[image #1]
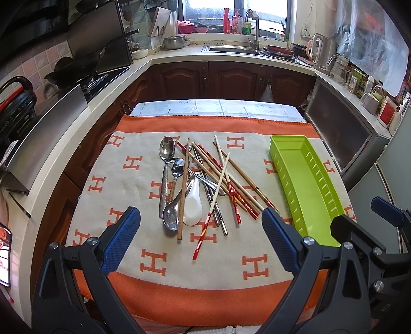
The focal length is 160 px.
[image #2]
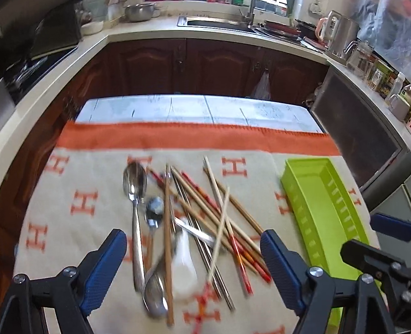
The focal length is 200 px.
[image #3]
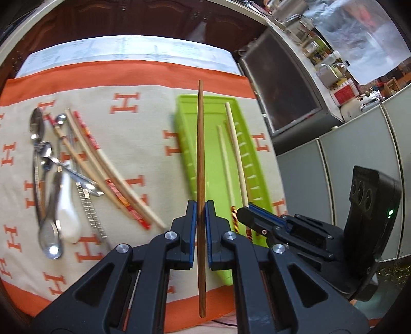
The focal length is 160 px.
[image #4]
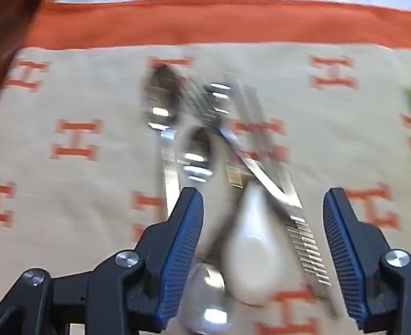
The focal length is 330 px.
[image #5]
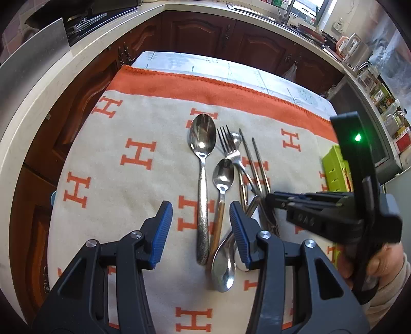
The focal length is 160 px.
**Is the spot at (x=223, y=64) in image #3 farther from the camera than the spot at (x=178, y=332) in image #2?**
Yes.

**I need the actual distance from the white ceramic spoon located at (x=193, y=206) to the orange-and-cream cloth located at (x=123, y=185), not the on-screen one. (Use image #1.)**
Around 169 millimeters.

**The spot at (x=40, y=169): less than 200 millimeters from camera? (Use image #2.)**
No.

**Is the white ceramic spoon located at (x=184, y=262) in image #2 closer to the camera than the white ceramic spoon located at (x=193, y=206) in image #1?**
Yes.

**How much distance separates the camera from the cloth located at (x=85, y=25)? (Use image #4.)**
Around 367 millimeters.

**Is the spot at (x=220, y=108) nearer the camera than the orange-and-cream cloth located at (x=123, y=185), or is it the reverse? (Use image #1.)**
The orange-and-cream cloth located at (x=123, y=185).

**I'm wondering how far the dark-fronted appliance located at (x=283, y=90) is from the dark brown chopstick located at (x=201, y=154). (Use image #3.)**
Around 719 millimeters.

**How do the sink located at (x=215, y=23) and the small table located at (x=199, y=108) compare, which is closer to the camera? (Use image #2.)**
The small table.

